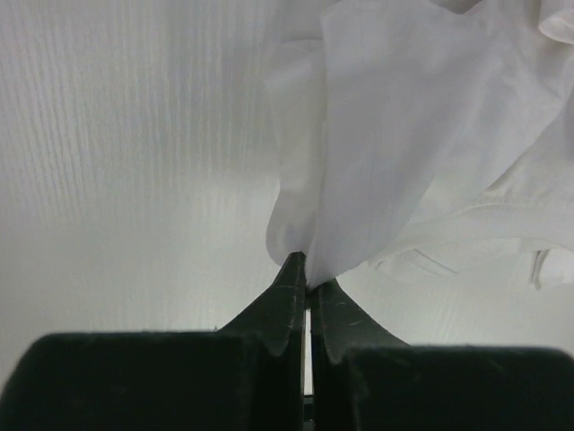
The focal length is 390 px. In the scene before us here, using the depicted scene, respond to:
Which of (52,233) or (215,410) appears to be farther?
(52,233)

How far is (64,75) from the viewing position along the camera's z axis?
6.57 inches

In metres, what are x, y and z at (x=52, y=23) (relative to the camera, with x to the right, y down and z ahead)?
(-0.094, -0.077, 0.159)

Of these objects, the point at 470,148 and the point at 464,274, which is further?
the point at 464,274

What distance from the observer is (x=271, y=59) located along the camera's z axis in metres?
0.176

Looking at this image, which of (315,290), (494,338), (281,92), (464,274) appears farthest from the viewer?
(494,338)

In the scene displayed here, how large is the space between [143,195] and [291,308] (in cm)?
12.9

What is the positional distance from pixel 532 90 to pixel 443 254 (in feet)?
0.304

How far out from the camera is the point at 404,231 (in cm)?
18.7

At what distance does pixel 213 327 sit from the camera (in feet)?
0.780

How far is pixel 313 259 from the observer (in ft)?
0.407

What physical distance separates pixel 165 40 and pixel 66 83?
46mm

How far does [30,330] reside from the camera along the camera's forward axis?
0.219m

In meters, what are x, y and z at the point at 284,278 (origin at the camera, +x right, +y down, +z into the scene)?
(-0.001, 0.019, 0.116)

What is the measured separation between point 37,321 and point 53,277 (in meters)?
0.031

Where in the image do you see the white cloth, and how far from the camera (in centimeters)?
(423,162), 14.1 centimeters

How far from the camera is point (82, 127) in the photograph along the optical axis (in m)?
0.177

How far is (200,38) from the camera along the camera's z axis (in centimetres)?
16.8
